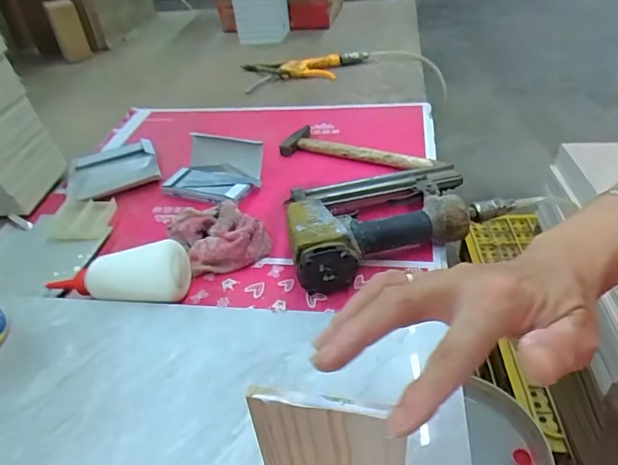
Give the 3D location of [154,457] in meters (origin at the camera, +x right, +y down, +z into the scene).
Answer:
(-0.116, 0.170, 0.355)

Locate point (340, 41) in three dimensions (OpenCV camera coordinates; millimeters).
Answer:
(85, -516, 1276)

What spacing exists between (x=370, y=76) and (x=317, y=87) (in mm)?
112

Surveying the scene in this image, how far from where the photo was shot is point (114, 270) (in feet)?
1.62

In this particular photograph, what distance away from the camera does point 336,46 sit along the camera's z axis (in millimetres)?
1284

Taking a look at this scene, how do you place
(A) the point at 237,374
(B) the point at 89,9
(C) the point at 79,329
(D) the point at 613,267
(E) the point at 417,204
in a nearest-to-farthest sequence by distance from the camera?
(D) the point at 613,267
(A) the point at 237,374
(C) the point at 79,329
(E) the point at 417,204
(B) the point at 89,9

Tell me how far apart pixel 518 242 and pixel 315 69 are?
0.60 m

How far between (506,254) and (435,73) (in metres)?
0.44

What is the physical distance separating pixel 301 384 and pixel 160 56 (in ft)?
3.33

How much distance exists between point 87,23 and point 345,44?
0.68 m

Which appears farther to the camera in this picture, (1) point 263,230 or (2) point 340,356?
(1) point 263,230

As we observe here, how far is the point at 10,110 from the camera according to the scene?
25.06 inches

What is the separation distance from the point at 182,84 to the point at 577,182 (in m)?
0.94

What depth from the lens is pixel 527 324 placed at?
0.24m

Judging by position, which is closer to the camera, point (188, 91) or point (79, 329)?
point (79, 329)

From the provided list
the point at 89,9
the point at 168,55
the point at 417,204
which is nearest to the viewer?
the point at 417,204

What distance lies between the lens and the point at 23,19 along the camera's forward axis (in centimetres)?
125.1

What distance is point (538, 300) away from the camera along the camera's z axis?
0.24 meters

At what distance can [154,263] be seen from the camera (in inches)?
19.14

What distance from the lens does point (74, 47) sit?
1239 mm

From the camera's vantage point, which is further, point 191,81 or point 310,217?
point 191,81

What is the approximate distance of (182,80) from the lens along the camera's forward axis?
121.4 centimetres

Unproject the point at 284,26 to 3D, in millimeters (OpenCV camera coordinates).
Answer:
(-61, -514, 1179)
